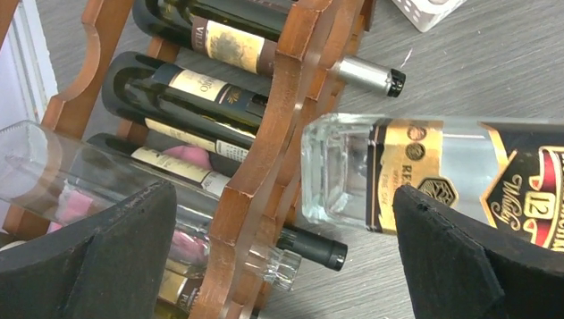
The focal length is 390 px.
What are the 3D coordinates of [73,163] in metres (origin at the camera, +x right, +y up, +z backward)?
(-0.171, -0.003, -0.320)

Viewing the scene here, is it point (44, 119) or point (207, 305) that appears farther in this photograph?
point (44, 119)

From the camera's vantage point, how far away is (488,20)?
416 millimetres

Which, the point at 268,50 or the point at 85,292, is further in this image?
the point at 268,50

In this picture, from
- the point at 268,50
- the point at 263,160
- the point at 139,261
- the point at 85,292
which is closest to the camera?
the point at 85,292

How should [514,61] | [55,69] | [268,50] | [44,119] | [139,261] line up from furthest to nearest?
[55,69] → [514,61] → [268,50] → [44,119] → [139,261]

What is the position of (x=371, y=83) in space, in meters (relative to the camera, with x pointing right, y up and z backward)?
(0.092, 0.079, -0.394)

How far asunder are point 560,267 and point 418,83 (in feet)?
1.281

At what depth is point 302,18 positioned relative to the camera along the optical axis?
186mm

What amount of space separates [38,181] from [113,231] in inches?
10.29

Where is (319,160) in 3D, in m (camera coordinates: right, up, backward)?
(0.022, 0.000, -0.221)

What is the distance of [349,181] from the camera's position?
212mm

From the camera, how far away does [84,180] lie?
0.317m

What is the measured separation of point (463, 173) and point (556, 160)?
0.130ft

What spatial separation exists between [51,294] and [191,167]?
33.4 centimetres

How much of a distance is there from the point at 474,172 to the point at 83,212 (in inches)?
11.25

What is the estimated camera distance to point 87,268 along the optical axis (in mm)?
87

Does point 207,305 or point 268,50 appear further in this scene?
point 268,50

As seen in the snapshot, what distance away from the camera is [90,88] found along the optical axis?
0.350 m

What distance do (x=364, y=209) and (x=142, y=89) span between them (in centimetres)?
27.3

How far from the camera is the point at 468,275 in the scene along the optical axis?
0.085 metres

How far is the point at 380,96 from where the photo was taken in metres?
0.434

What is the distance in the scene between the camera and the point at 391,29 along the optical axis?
0.434 metres
